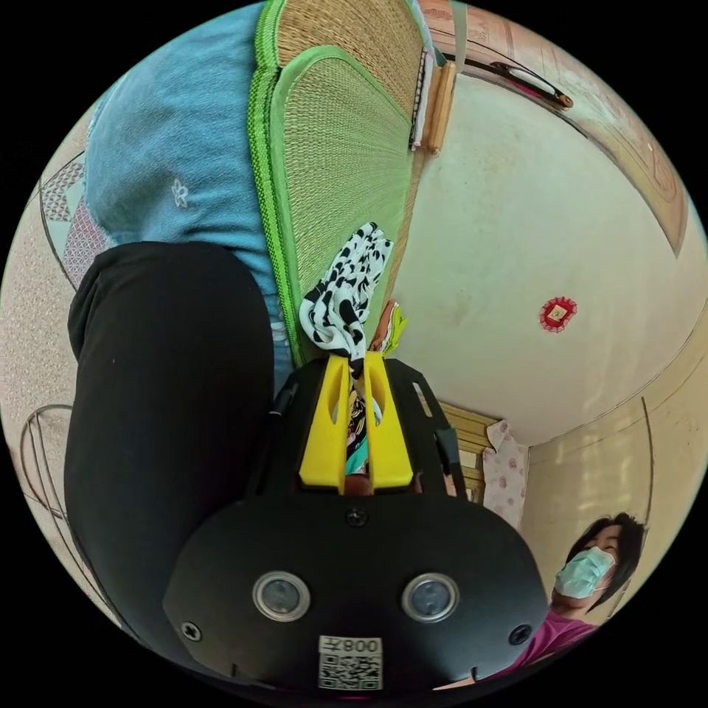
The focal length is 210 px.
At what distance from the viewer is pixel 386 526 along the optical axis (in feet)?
0.145

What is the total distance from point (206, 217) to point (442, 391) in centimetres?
256.6

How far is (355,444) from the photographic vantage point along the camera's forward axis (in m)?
1.067

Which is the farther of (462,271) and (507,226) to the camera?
(462,271)

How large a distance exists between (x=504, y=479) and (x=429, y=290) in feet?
7.723

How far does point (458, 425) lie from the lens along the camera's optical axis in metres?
2.279

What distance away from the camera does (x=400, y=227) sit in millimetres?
841

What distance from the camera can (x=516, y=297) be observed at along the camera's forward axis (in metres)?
1.170

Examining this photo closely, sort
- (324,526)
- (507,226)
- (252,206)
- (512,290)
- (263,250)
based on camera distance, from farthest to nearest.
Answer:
1. (512,290)
2. (507,226)
3. (263,250)
4. (252,206)
5. (324,526)

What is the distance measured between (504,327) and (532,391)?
101.7 centimetres

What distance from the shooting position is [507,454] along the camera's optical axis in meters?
2.068

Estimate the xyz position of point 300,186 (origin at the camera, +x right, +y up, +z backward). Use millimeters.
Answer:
(-51, 154, -141)

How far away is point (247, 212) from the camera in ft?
0.405

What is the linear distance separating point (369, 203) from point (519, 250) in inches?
46.60

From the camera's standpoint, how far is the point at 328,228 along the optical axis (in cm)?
23.3

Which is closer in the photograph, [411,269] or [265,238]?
[265,238]

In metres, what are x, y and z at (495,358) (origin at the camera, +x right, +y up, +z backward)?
(1.261, 0.027, -1.659)

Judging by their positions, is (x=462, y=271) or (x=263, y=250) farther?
(x=462, y=271)

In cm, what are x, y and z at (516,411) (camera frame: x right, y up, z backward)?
(201.6, -63.5, -213.0)

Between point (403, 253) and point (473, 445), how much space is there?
2250mm

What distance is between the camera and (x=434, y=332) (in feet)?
5.597

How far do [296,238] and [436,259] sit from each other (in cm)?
131.4

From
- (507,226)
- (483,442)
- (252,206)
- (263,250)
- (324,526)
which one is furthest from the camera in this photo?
(483,442)
